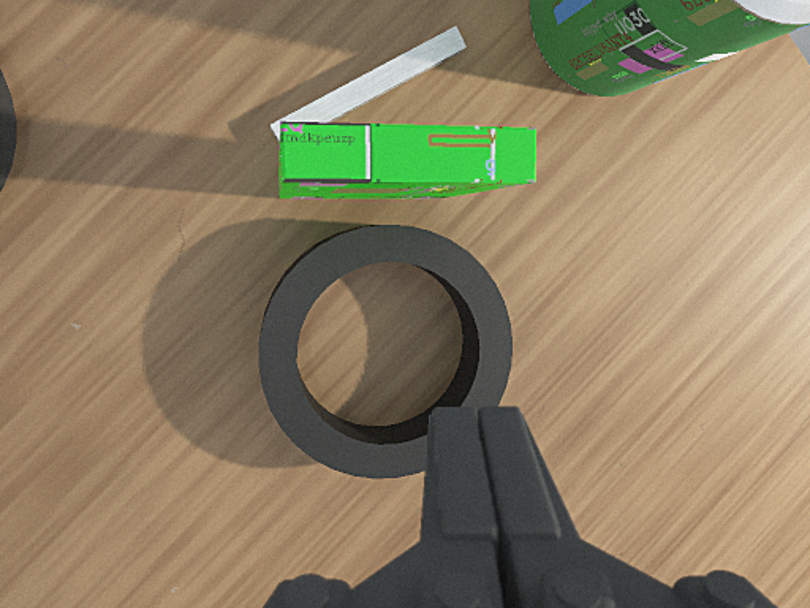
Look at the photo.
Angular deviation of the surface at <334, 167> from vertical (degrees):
90
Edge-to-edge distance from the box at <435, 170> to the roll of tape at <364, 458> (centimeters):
1
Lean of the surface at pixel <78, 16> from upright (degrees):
90
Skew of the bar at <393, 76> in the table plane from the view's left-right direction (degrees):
29
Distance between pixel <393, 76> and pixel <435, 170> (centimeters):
10
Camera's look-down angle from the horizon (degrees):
76
